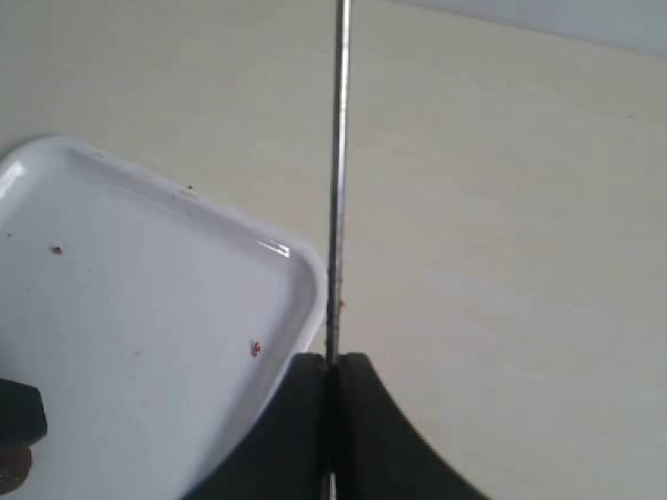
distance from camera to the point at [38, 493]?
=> 9.6 in
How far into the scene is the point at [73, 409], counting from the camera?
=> 10.2 in
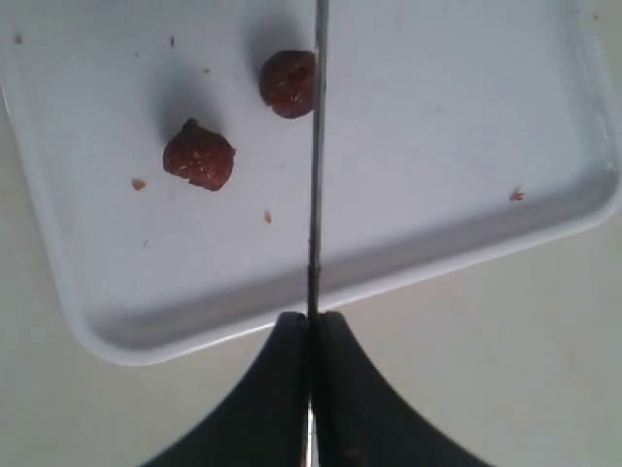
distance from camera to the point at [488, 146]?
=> 8.9 in
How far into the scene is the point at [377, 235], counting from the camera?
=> 8.5 in
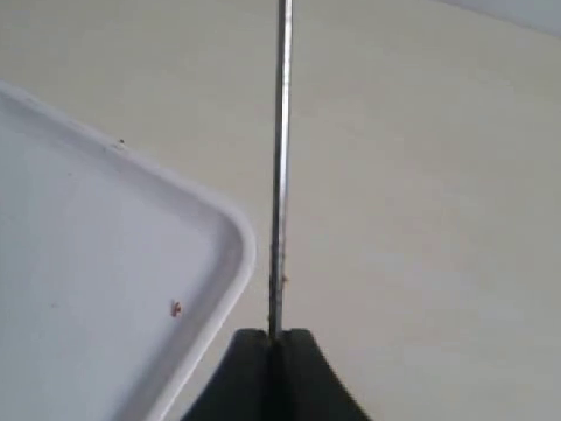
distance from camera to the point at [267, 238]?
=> 10.8 in
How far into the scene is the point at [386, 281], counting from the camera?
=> 10.6 in
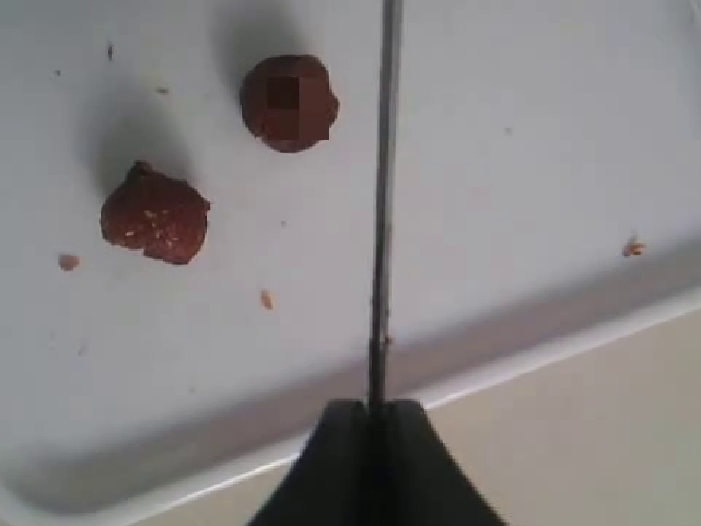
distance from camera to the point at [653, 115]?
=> 9.2 in
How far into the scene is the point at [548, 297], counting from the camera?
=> 8.8 in
